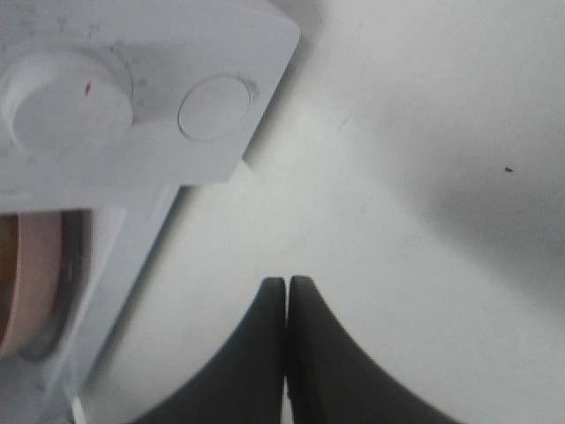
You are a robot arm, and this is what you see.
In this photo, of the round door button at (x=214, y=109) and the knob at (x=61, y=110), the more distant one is the round door button.
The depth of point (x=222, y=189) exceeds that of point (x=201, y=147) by 0.060 m.
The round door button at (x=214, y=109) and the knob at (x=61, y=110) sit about 0.069 m from each other.
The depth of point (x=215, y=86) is 0.184 m.
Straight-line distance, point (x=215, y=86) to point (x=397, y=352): 0.132 m.
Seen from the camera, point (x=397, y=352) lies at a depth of 0.181 m.
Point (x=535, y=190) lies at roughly 0.144 m from the camera.
